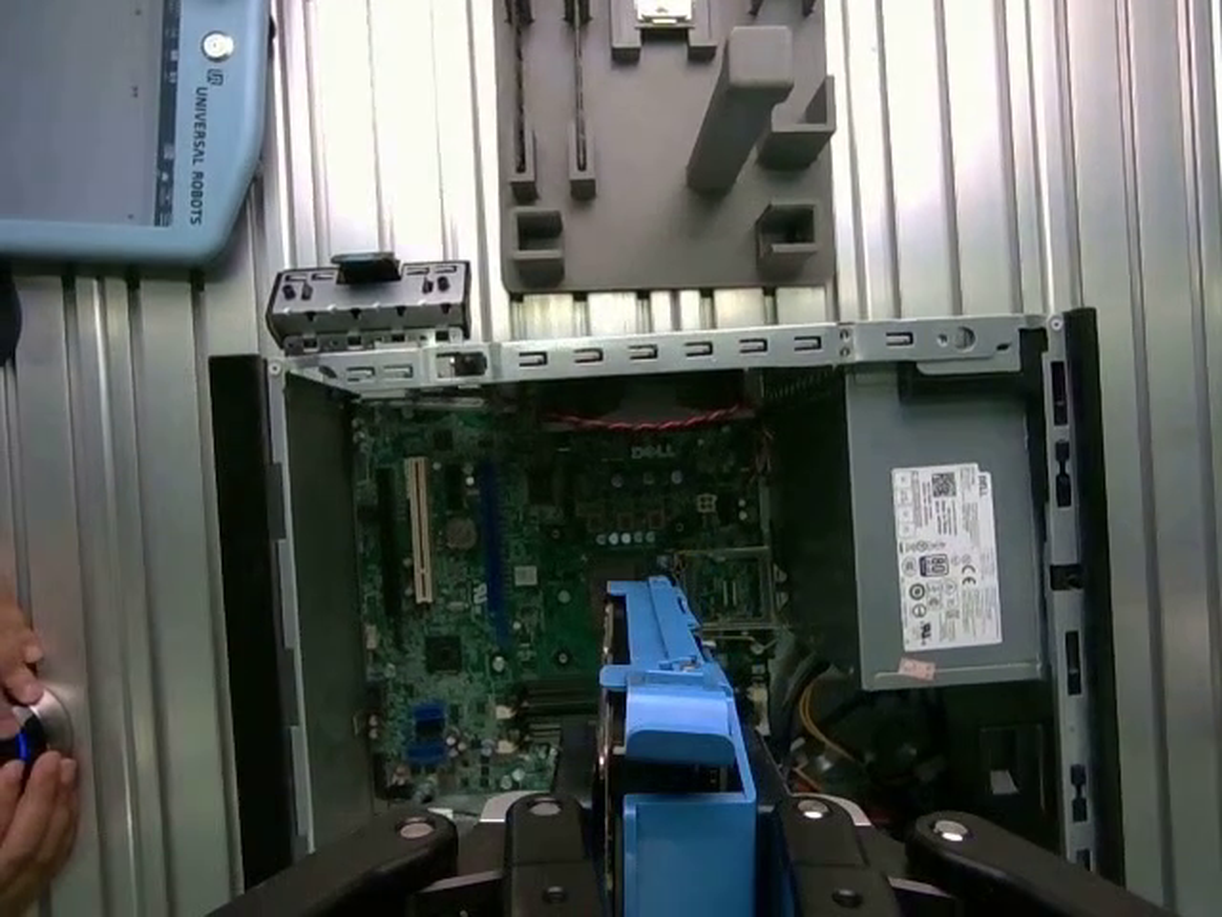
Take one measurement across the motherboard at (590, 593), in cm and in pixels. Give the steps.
Real size ≈ 24.8 cm
Endpoints: (361, 603), (777, 585)
Size in pixels = √((777 - 361)² + (603 - 585)²) = 416 px
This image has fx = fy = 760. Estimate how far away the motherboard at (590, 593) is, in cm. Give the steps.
Depth = focal length · real size / size in pixels = 760 · 24.8 / 416 = 45.3 cm
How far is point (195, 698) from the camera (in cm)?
47.2
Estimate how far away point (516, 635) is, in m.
0.456
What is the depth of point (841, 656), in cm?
34.5
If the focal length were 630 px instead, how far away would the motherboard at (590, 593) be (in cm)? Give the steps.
Depth = focal length · real size / size in pixels = 630 · 24.8 / 416 = 37.6 cm
